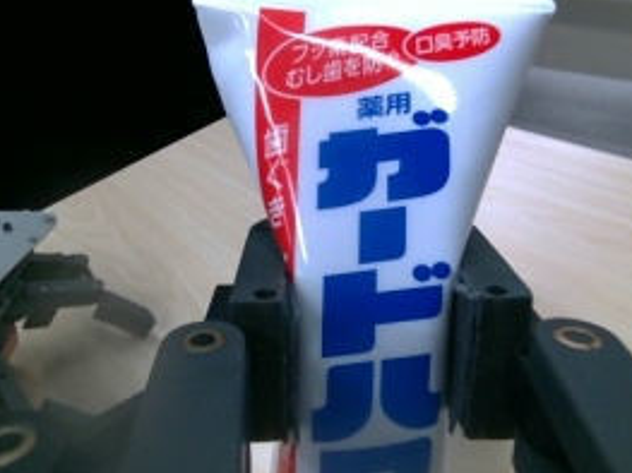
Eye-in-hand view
[INFO] the tube at (380, 250) camera range: 0.081 m
[INFO] the spot at (433, 147) depth: 0.077 m
[INFO] Euclidean distance the spot at (388, 128) to the spot at (49, 440): 0.059 m
[INFO] the spot at (347, 315) vs the spot at (49, 440) farther: The spot at (347, 315)
[INFO] depth to the spot at (412, 22): 0.073 m
[INFO] viewer distance to the spot at (243, 322): 0.076 m
[INFO] measured depth of the spot at (222, 205): 0.491 m
[INFO] measured depth of the spot at (388, 128): 0.076 m
